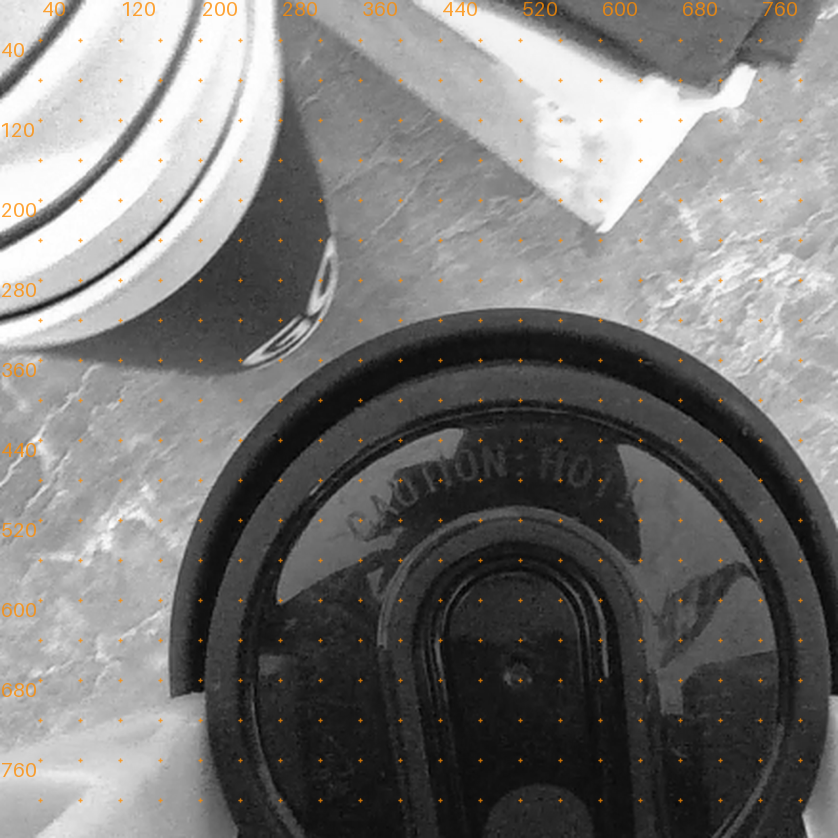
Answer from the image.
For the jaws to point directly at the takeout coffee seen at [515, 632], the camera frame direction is up.
